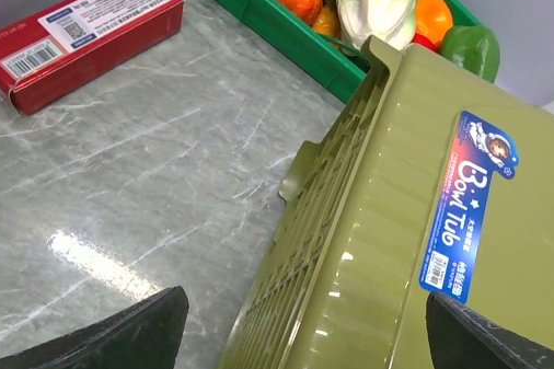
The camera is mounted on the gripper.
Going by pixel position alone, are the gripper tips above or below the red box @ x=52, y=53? below
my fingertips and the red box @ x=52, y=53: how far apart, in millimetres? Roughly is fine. 357 millimetres
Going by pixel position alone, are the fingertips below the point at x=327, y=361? no
